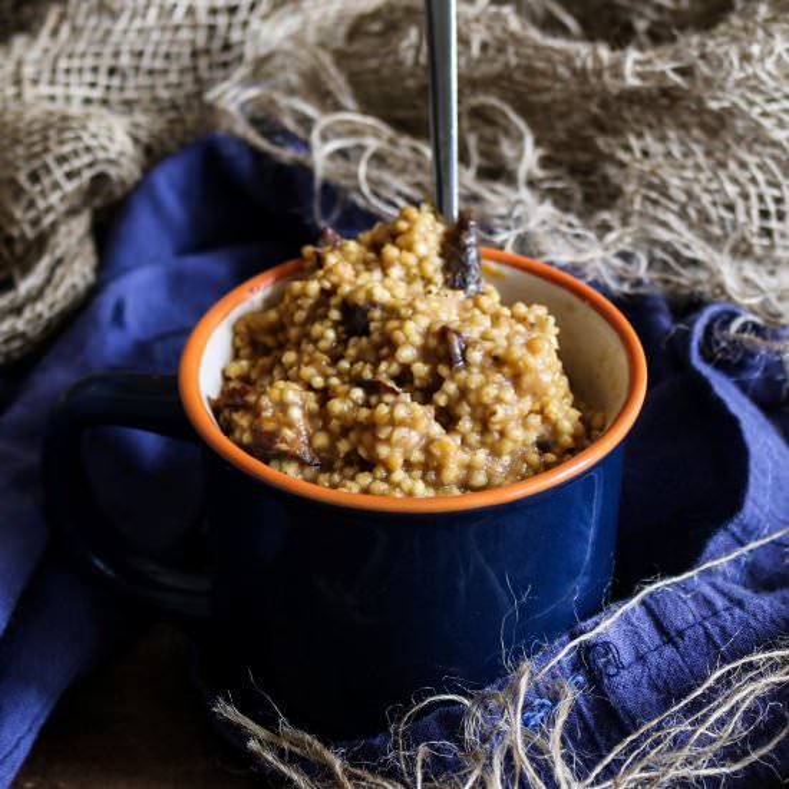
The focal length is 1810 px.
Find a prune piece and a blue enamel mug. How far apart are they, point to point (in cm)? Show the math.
Prune piece: at (462, 256), depth ≈ 35.6 cm
Blue enamel mug: at (363, 555), depth ≈ 32.5 cm
Difference across the image ≈ 5.9 cm
Depth difference = 35.6 - 32.5 = 3.1 cm
Total distance = √(difference across the image² + depth difference²) = √(5.9² + 3.1²) = 6.7 cm
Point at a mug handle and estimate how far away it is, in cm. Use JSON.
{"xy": [81, 499], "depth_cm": 38.0}
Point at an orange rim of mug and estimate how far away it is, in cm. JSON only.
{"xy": [410, 502], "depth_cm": 31.6}
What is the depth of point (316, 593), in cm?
33.4
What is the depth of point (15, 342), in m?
0.446
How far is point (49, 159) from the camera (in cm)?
44.9
